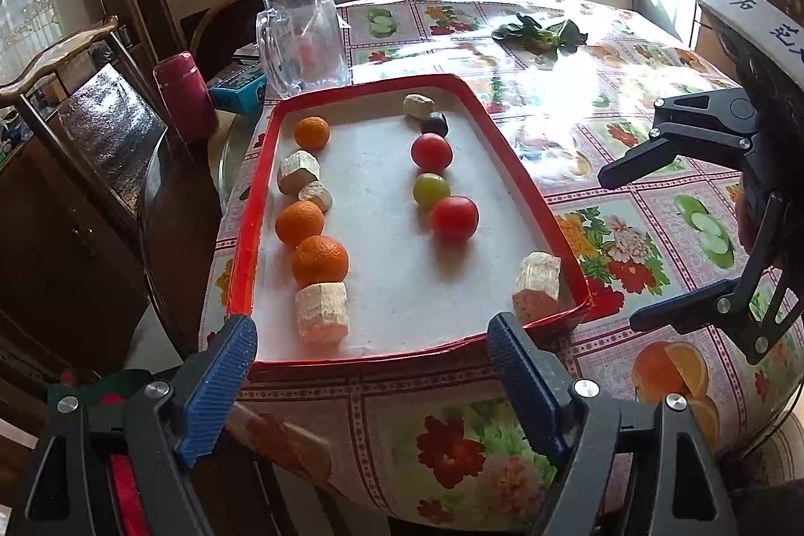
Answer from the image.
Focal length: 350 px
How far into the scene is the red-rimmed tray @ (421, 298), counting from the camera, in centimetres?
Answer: approximately 21.0 centimetres
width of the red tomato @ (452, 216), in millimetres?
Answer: approximately 33 millimetres
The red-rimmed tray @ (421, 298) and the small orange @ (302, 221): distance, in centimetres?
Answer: approximately 9.5 centimetres
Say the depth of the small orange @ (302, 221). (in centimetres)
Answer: approximately 23.5 centimetres
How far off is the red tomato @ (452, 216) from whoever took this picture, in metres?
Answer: approximately 0.220 metres
